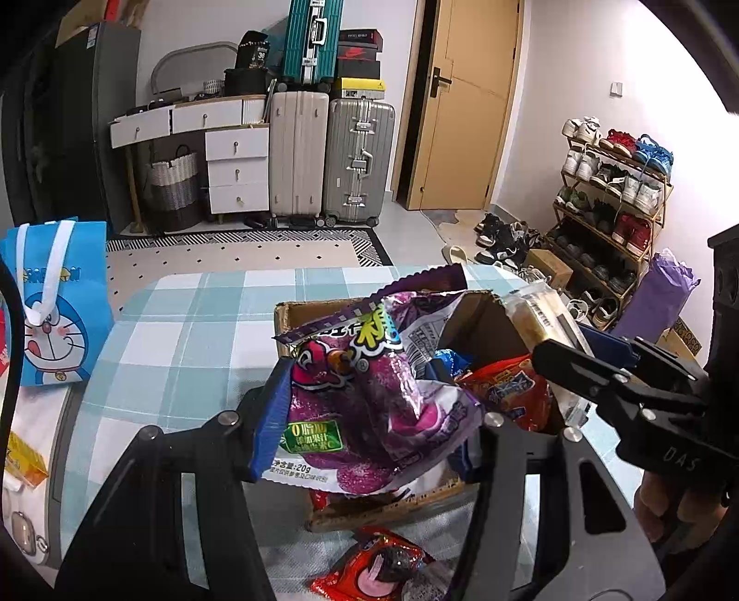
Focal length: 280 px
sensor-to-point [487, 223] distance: 2.51 metres
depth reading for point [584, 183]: 1.66 metres
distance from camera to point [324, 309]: 0.28 metres
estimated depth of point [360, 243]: 1.95 metres
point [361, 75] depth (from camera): 1.67 metres
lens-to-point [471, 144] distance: 2.65 metres
